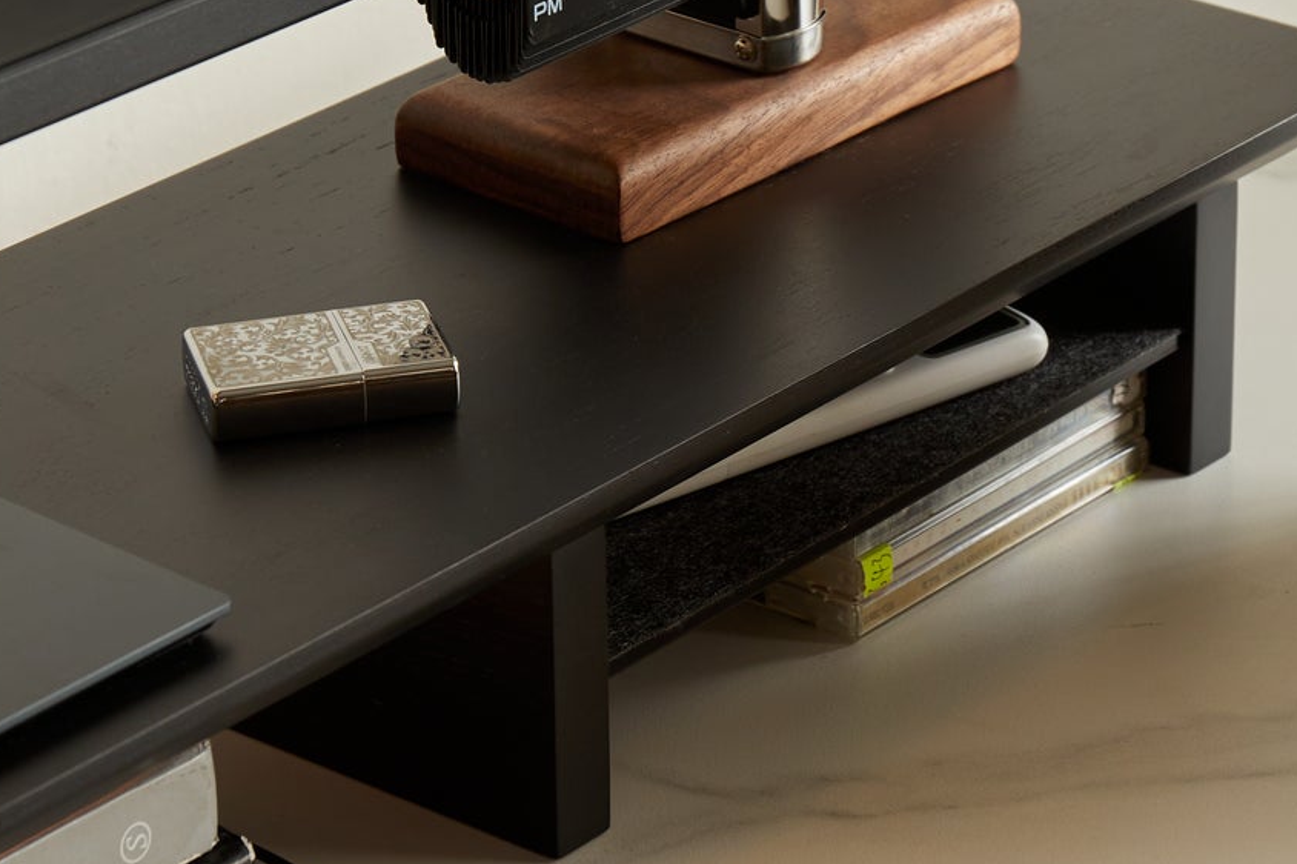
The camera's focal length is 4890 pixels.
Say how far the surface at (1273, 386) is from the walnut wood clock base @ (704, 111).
6.9 inches.
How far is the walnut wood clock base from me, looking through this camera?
43.7 inches.
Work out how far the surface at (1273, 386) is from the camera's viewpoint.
47.0 inches.
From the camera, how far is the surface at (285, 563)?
38.5 inches.
